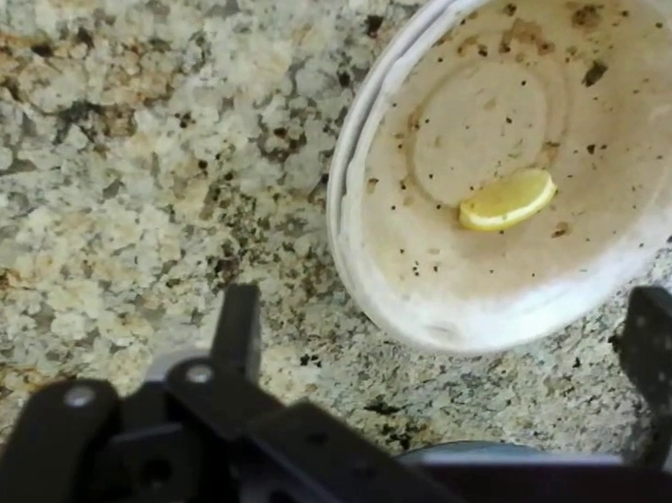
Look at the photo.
> How wide must the gripper open to fit around the lemon wedge? A rough figure will do. Say it as you would aloud.
three centimetres
> Please tell me how long the lemon wedge is. A rough figure will do. Say it as you would aloud.
six centimetres
